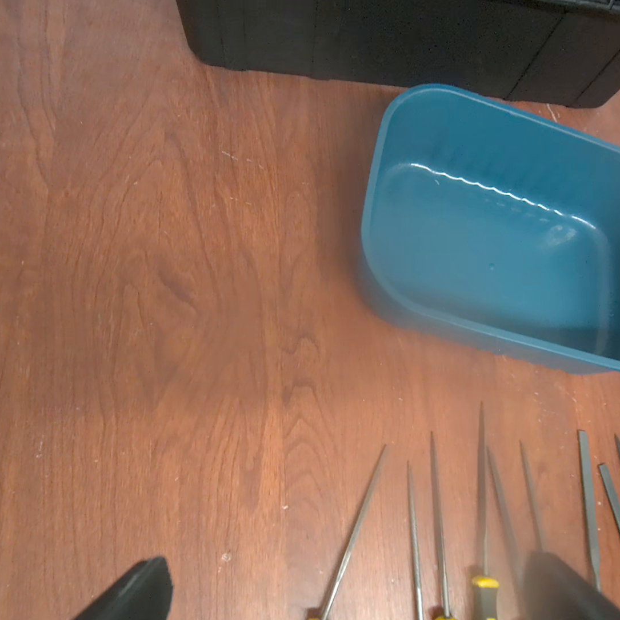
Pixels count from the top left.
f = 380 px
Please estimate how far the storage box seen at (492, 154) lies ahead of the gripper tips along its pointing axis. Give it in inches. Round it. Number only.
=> 11
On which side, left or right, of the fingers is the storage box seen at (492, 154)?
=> right
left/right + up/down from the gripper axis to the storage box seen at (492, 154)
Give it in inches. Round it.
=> right 4; up 3
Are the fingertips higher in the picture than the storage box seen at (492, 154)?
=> no
